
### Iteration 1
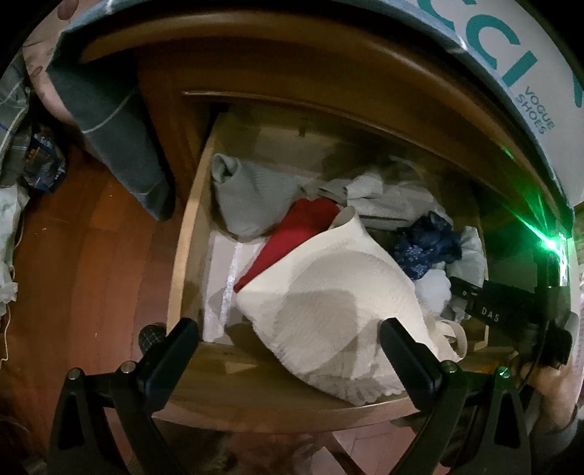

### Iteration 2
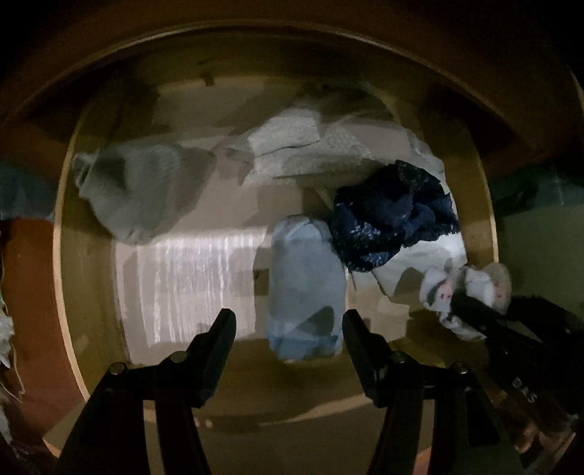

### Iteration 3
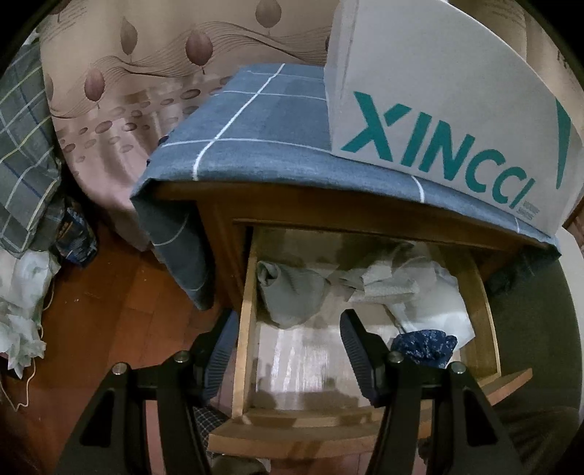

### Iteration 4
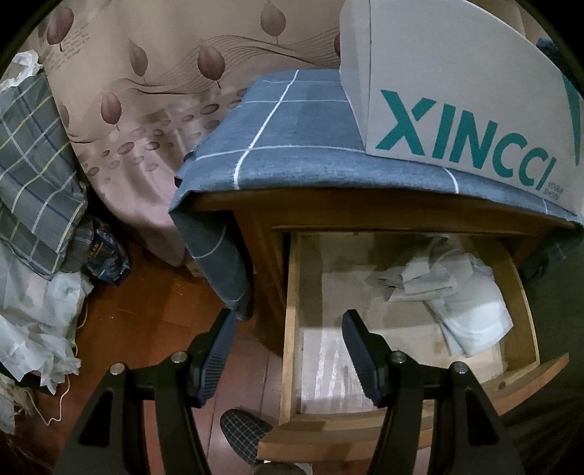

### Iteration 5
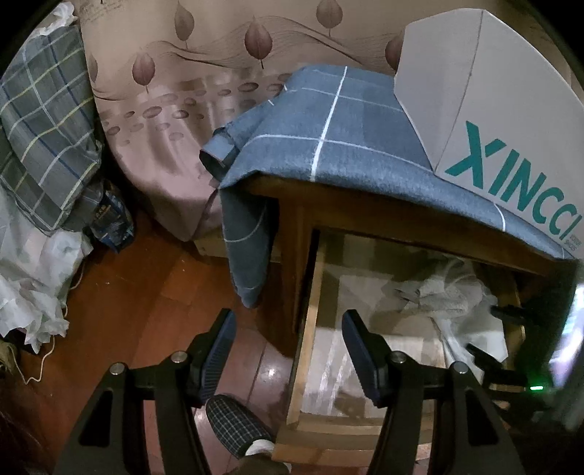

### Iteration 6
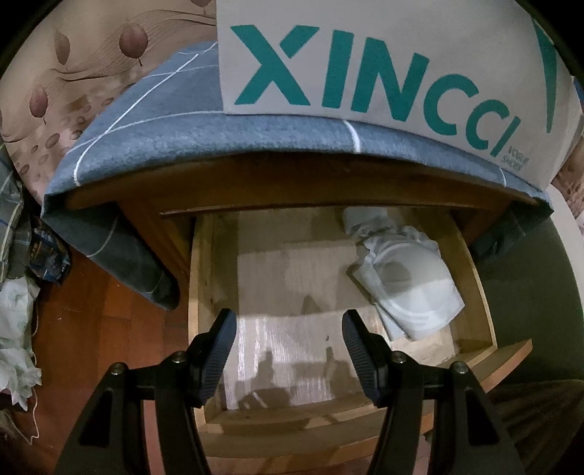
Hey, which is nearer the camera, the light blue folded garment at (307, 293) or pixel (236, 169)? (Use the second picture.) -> light blue folded garment at (307, 293)
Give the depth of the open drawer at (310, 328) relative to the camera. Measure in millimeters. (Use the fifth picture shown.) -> 214
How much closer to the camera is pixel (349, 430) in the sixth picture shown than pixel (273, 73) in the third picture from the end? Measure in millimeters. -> 186
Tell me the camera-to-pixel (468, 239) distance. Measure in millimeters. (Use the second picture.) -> 179
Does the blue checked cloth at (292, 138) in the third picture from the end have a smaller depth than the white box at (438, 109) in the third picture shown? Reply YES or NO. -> NO.
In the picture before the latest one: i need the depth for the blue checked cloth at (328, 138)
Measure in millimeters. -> 121
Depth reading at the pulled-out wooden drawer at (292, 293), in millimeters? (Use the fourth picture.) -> 243
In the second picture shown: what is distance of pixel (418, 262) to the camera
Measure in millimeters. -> 180
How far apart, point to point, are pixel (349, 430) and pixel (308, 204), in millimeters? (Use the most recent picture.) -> 187
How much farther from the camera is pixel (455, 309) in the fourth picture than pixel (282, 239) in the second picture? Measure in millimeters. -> 106
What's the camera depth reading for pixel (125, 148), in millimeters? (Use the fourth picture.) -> 389
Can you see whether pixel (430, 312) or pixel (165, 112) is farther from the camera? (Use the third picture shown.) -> pixel (165, 112)
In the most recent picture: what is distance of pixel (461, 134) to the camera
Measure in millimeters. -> 83
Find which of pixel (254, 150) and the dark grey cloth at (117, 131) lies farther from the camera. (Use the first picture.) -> pixel (254, 150)
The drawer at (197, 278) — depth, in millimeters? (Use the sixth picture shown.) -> 209
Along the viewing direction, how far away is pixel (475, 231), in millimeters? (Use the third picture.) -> 182
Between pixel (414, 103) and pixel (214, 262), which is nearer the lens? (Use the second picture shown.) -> pixel (214, 262)
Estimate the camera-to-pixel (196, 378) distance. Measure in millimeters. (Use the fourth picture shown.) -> 66
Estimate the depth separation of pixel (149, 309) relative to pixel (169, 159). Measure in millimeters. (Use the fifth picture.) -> 98
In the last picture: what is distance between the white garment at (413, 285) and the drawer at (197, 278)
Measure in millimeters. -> 262
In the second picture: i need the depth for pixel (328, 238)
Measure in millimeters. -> 139
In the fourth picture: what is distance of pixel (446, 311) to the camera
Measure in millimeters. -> 257
